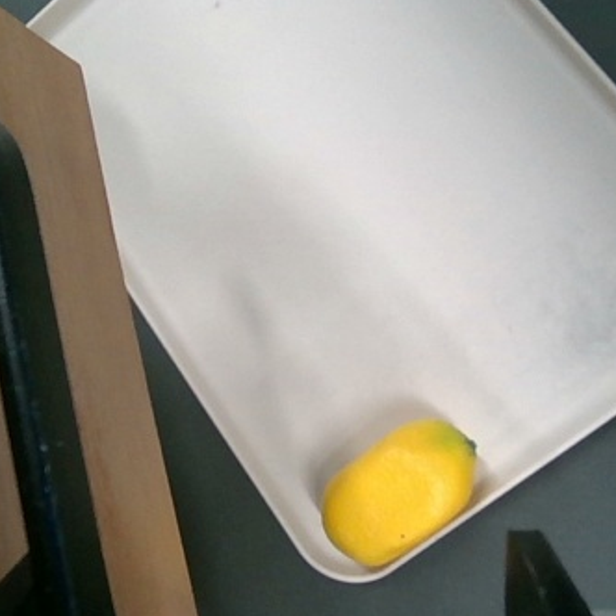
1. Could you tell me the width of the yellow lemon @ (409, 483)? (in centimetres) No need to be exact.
5 cm
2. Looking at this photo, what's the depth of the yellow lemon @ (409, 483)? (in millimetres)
Somewhere near 330 mm.
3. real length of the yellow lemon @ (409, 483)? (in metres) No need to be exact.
My estimate is 0.08 m.
